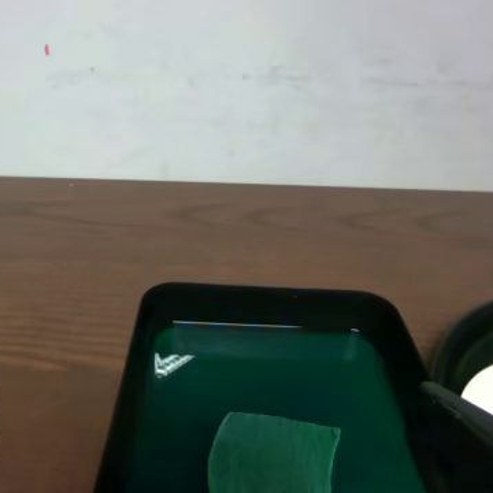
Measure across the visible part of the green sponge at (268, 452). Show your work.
Physical size ≈ 6.6 cm
Edge pixels: (211, 452), (334, 452)
Size in pixels = 334 - 211 = 123 px
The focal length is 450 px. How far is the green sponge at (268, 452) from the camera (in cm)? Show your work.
Depth = focal length * physical size / size in pixels = 450 * 6.6 / 123 = 24.1 cm
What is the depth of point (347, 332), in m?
0.34
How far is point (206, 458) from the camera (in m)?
0.26
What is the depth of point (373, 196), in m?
0.58
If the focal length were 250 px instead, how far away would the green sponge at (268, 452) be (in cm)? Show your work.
Depth = focal length * physical size / size in pixels = 250 * 6.6 / 123 = 13.4 cm
